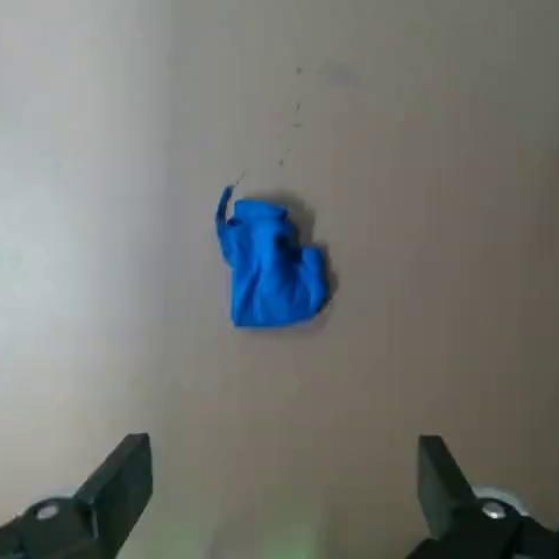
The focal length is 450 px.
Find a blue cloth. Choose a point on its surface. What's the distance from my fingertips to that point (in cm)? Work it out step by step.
Where the fingertips would meet: at (287, 439), depth ≈ 15.6 cm
Blue cloth: at (278, 276), depth ≈ 49.3 cm
Forward = object depth - fingertip depth = 49.3 - 15.6 = 33.7 cm
Right of the fingertips ≈ -2.8 cm
Down from the fingertips ≈ -6.0 cm
Distance = √(forward² + right² + down²) = √(33.7² + (-2.8)² + (-6.0)²) = 34.3 cm
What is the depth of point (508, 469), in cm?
62.7
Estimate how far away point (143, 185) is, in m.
0.490
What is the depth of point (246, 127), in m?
0.487
